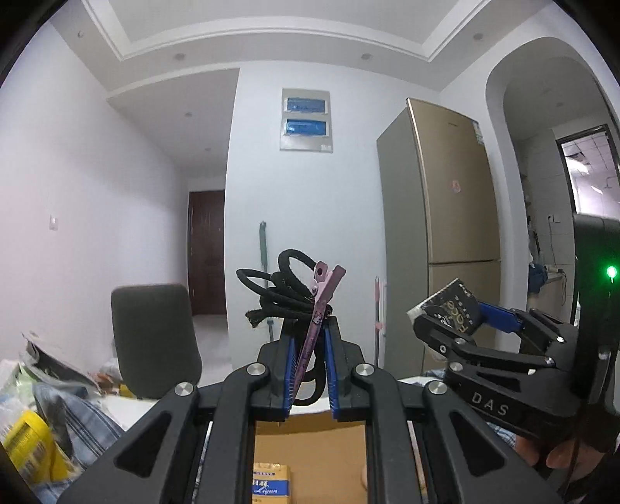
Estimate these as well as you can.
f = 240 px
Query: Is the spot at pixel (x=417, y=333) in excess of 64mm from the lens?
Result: yes
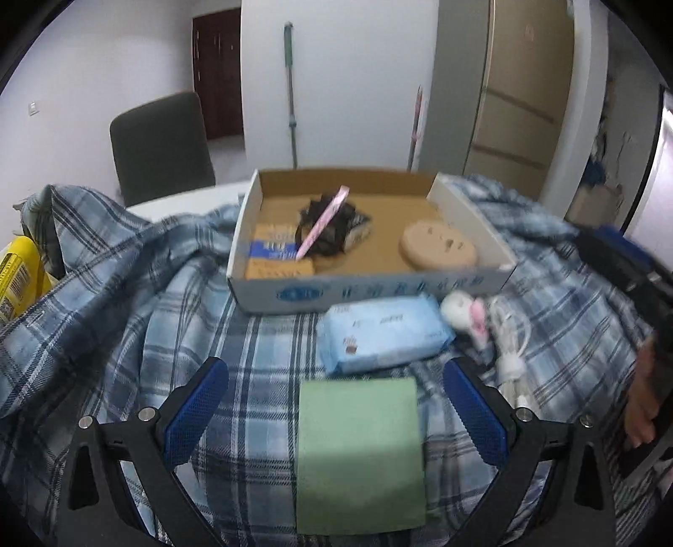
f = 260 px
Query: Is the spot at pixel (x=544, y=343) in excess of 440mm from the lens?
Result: no
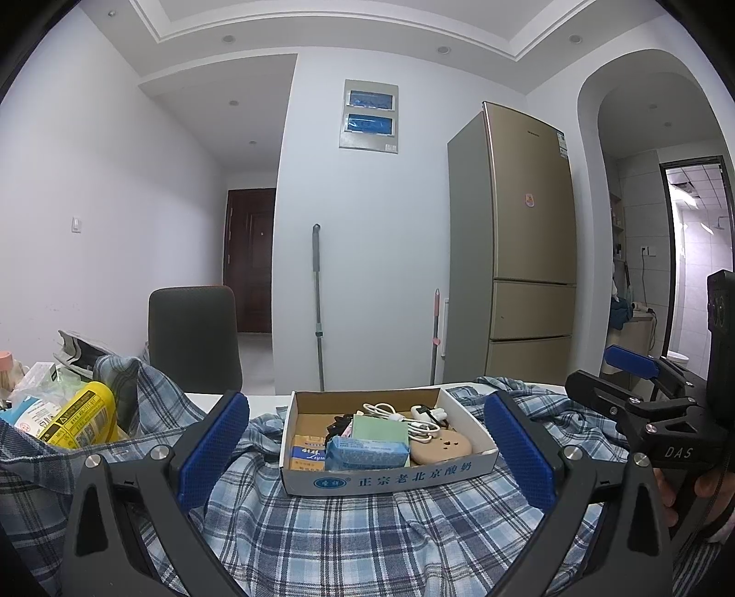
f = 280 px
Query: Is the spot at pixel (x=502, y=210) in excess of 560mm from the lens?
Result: yes
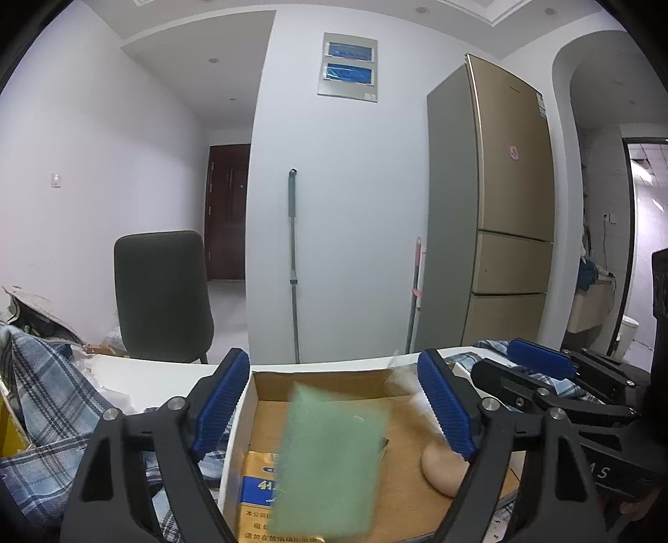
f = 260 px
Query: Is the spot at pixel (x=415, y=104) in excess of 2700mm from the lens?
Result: no
